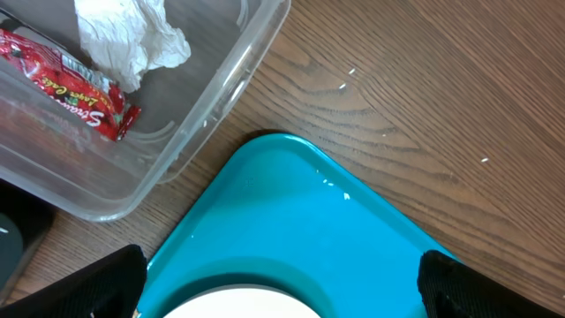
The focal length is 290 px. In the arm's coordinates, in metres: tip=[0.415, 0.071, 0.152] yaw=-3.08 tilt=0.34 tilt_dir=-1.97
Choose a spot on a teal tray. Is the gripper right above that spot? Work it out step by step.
Teal tray: pixel (287, 228)
Spot straight below the gripper: (253, 171)
Offset right in the picture: about 0.030 m
Offset up in the picture: about -0.053 m
Picture right, in the arm's axes = (cos(yaw), sin(yaw)) = (cos(-3.08), sin(-3.08)) = (-0.998, -0.062)
Picture up, in the arm's axes = (-sin(yaw), cos(yaw)) = (0.062, -0.998)
Move = offset right * picture right + offset up * picture up = 0.030 * (-0.998, -0.062) + (-0.053) * (0.062, -0.998) = (-0.033, 0.051) m
Target = tip + move = (0.415, 0.071) + (-0.033, 0.051) = (0.382, 0.122) m
Distance to move = sqrt((-0.033)^2 + 0.051^2) = 0.061 m
Lined up (within 0.02 m)? 0.061 >= 0.02, so no
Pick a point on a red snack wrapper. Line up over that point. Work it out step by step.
Red snack wrapper: pixel (86, 93)
Spot straight below the gripper: (253, 171)
Offset right in the picture: about -0.114 m
Offset up in the picture: about 0.061 m
Picture right, in the arm's axes = (cos(yaw), sin(yaw)) = (cos(-3.08), sin(-3.08)) = (-0.998, -0.062)
Picture up, in the arm's axes = (-sin(yaw), cos(yaw)) = (0.062, -0.998)
Move = offset right * picture right + offset up * picture up = -0.114 * (-0.998, -0.062) + 0.061 * (0.062, -0.998) = (0.118, -0.054) m
Target = tip + move = (0.415, 0.071) + (0.118, -0.054) = (0.533, 0.017) m
Distance to move = sqrt(0.118^2 + (-0.054)^2) = 0.130 m
Lined up before the move (within 0.02 m)? 0.130 >= 0.02, so no
